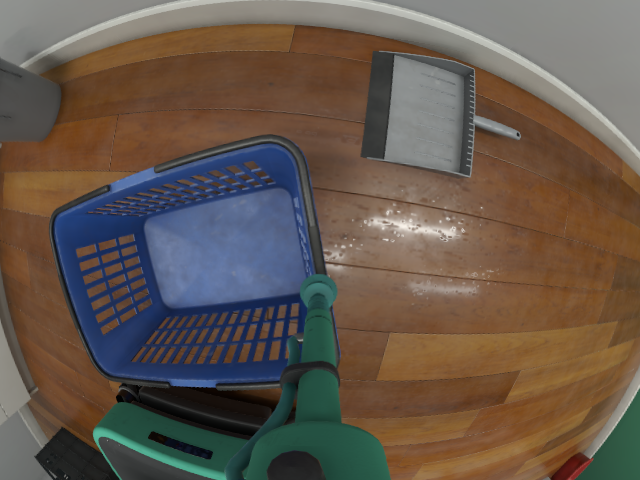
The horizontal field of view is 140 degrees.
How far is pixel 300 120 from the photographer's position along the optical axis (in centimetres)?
46.8

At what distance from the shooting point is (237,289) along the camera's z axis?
51.7 centimetres

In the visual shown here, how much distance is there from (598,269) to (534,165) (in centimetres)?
51.6

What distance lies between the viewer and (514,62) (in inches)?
14.35

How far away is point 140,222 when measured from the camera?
1.568 feet

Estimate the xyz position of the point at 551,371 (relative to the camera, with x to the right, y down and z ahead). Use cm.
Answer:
(82.7, 47.0, 59.2)

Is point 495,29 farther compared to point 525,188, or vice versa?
point 525,188

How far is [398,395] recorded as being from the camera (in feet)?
1.885

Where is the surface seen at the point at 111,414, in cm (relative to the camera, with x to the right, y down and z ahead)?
(-46.3, 38.8, 35.9)

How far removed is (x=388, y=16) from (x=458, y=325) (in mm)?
685

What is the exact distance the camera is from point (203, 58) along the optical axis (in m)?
0.438

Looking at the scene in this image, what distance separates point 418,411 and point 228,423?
49.9cm

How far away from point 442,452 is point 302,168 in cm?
100.1

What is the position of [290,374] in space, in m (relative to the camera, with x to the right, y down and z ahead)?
(-0.013, 0.060, 0.107)

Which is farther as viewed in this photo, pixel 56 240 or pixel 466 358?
pixel 466 358

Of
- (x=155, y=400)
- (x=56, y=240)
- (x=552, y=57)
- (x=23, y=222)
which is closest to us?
(x=56, y=240)

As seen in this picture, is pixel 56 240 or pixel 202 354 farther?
pixel 202 354

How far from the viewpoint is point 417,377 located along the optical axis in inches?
22.30

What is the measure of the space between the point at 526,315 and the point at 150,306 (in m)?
0.944

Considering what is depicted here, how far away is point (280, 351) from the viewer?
1.158ft

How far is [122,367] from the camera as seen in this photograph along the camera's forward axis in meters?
0.324

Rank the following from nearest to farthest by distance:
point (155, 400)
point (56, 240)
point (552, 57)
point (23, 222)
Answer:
1. point (56, 240)
2. point (552, 57)
3. point (155, 400)
4. point (23, 222)

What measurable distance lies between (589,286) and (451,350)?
597 mm
